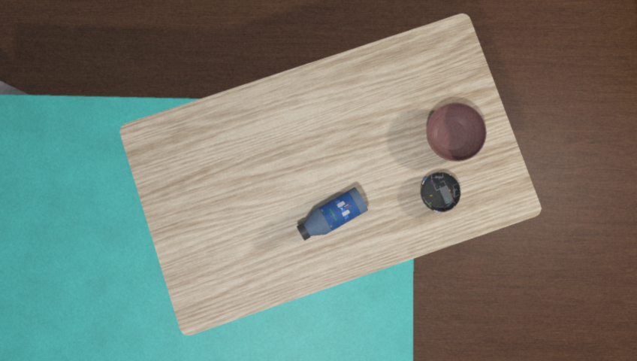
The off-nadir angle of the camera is 6 deg.
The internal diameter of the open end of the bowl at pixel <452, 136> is 10 centimetres.
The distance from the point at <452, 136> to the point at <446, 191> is 10 centimetres.
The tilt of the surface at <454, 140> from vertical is 90 deg.
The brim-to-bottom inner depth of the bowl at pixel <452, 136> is 3 centimetres.
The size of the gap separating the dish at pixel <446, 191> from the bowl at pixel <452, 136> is 2 centimetres.
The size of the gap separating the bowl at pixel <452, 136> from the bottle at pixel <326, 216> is 15 centimetres.
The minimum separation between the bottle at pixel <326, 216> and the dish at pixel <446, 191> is 10 centimetres.
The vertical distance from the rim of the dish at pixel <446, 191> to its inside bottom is 2 centimetres.
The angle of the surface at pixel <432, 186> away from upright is 90 deg.
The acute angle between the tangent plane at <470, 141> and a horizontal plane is 36 deg.
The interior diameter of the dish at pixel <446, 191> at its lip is 7 centimetres.
